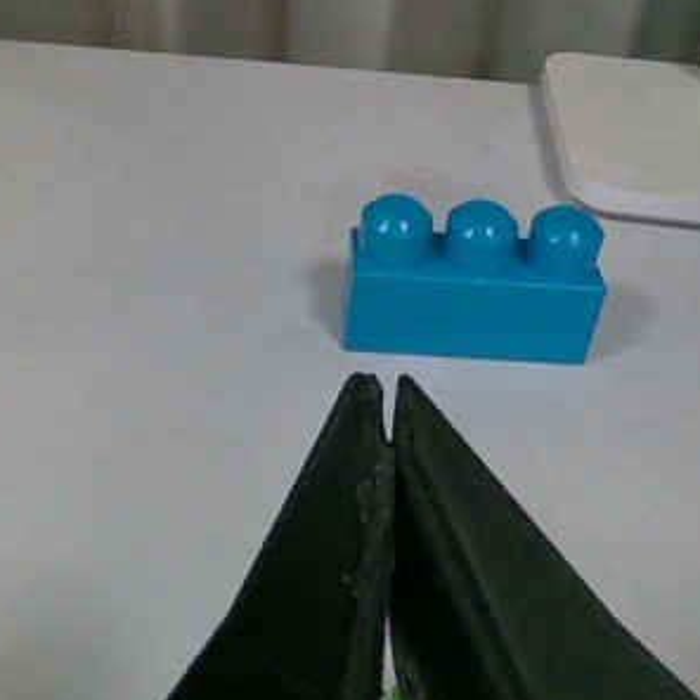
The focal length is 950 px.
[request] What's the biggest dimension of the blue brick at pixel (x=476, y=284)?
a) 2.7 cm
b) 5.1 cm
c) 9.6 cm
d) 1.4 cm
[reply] c
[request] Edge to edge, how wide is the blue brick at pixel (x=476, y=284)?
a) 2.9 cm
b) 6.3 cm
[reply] b
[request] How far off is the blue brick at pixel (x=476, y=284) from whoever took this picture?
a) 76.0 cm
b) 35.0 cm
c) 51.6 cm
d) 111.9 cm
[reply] b
